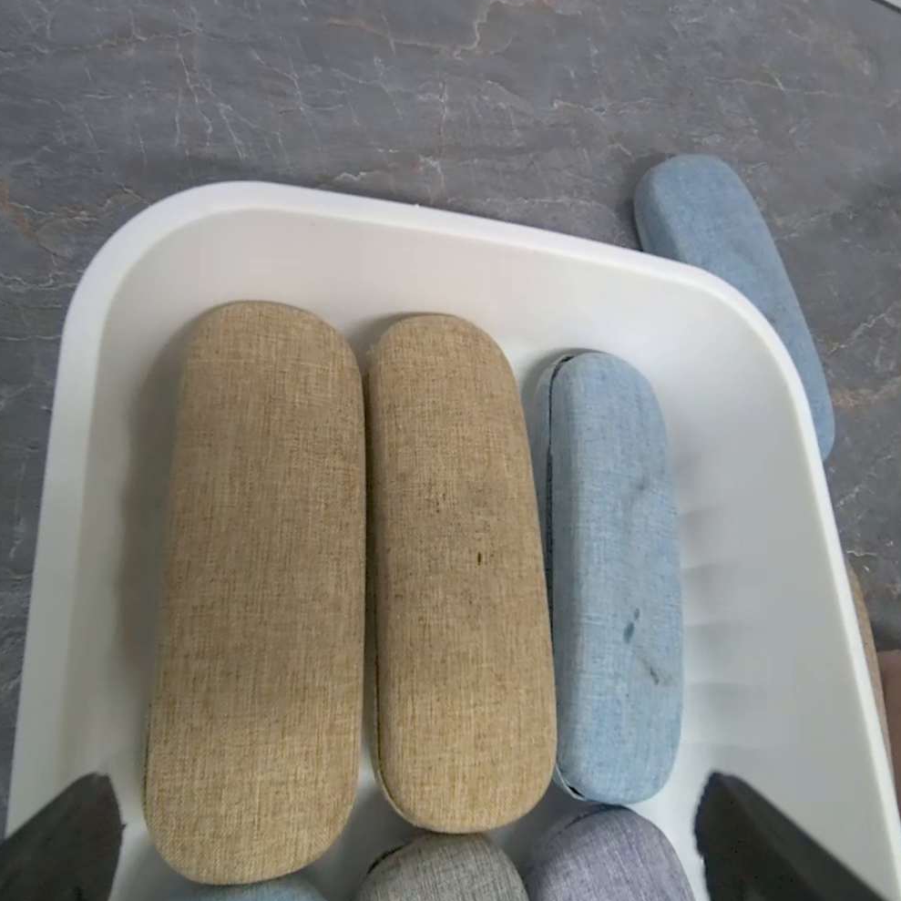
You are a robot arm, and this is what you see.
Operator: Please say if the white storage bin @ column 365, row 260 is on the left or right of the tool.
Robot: left
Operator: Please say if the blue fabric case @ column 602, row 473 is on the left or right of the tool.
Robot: right
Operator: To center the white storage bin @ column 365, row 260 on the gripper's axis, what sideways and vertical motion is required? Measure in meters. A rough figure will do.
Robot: left by 0.01 meters, up by 0.05 meters
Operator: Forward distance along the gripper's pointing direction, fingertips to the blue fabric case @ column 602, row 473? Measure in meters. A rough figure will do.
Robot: 0.14 meters
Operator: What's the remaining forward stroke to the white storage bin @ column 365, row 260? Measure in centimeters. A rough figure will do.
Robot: 14 centimeters
